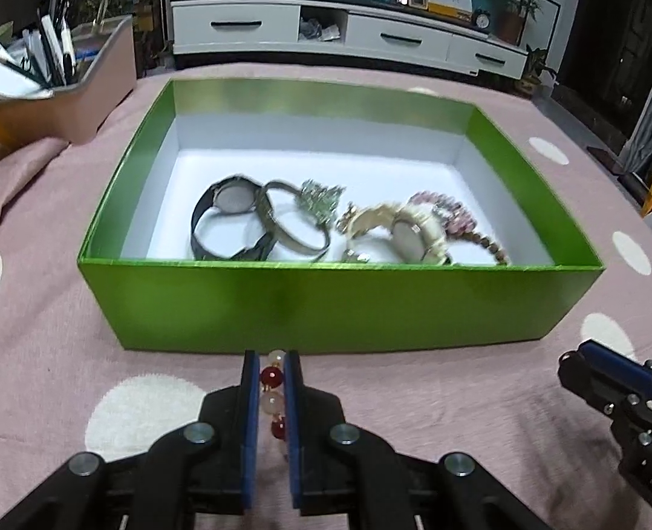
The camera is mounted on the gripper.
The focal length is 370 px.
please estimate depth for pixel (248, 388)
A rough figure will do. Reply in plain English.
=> Estimated at 10 centimetres.
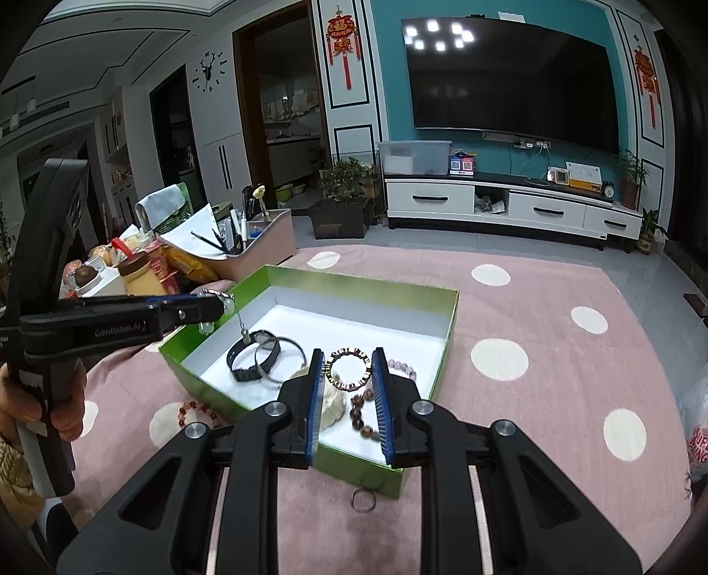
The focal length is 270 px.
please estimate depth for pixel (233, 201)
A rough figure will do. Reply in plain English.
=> Estimated at 273 centimetres.
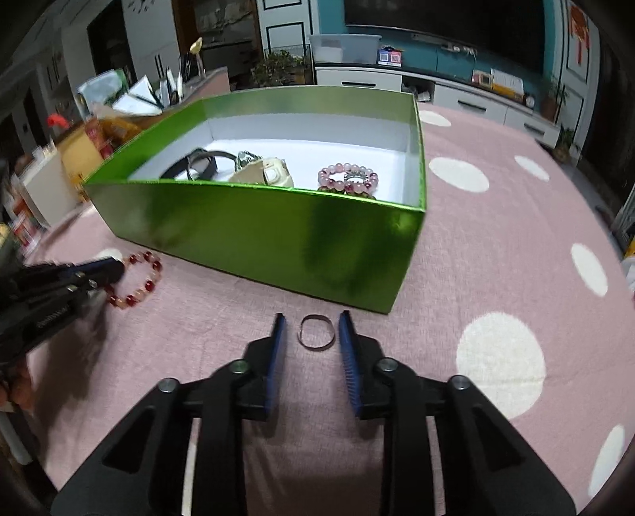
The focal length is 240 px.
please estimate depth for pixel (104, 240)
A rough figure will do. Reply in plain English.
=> Estimated at 20 centimetres.
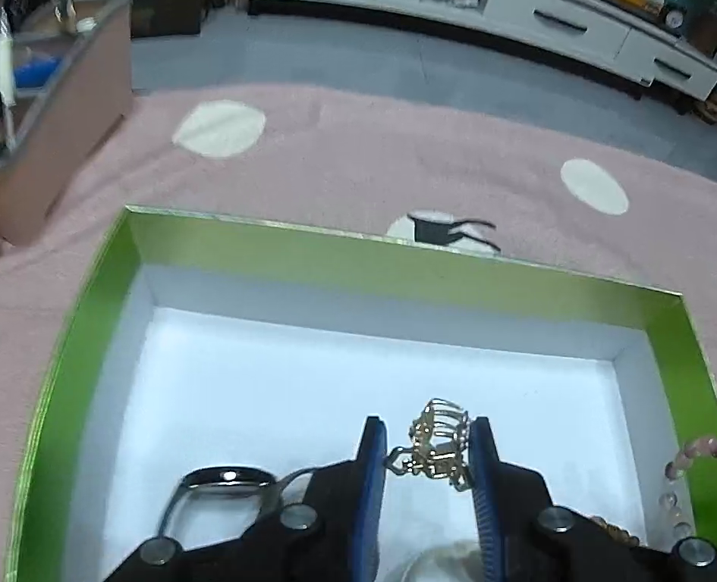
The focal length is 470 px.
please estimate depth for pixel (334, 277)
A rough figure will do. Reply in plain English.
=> Estimated at 21 centimetres.
